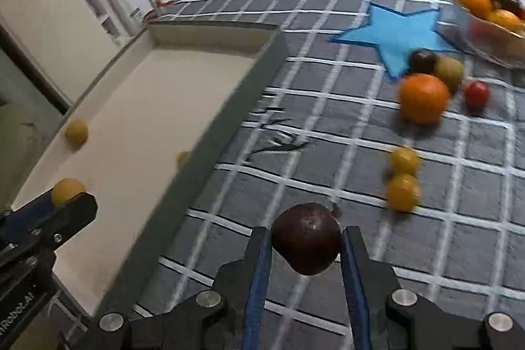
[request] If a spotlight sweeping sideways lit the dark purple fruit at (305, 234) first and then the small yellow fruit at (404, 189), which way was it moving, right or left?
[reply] Right.
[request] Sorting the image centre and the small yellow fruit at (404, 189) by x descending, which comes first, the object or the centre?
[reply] The object.
